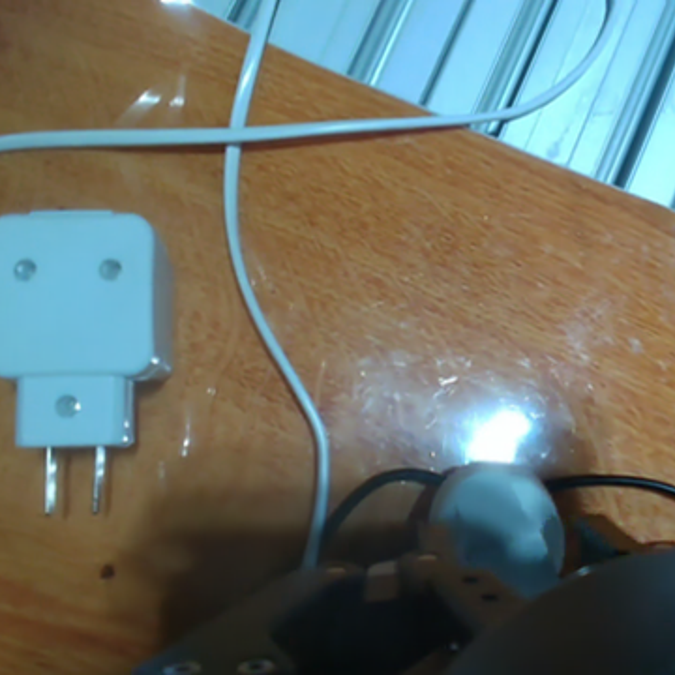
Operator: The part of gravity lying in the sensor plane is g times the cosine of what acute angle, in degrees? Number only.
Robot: 80
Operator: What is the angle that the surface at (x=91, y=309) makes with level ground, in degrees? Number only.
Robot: 2
